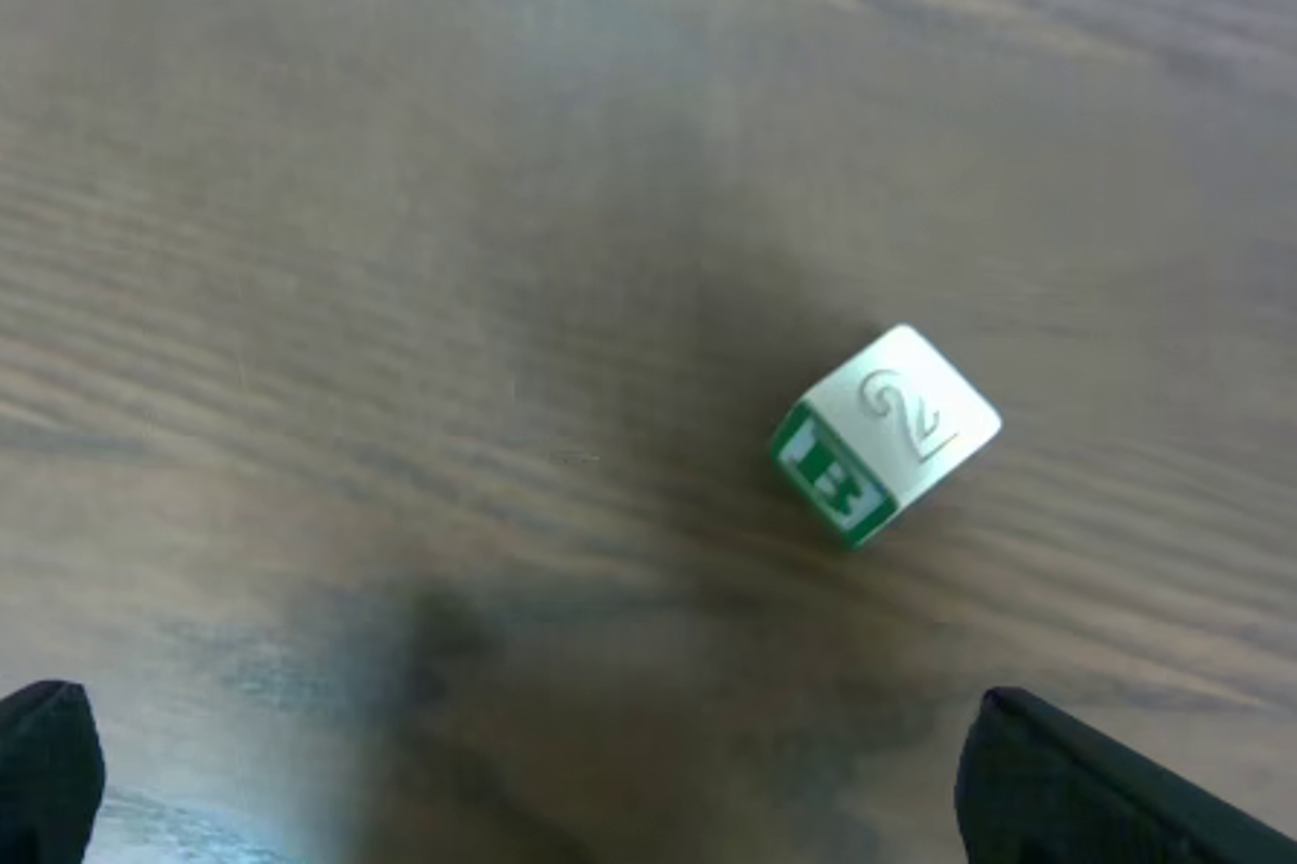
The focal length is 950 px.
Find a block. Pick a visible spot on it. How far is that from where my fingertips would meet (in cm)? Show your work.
Where the fingertips would meet: pixel (512, 737), depth ~ 9.5 cm
Block: pixel (894, 420), depth ~ 19.2 cm
Ahead = object depth - fingertip depth = 19.2 - 9.5 = 9.7 cm
Right of the fingertips ~ 7.7 cm
Down from the fingertips ~ -3.0 cm
Straight-line distance = sqrt(ahead**2 + right**2 + down**2) = sqrt(9.7**2 + 7.7**2 + (-3.0)**2) = 12.7 cm
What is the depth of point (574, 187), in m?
0.25
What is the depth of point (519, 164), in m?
0.25
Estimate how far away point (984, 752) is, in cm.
9.1
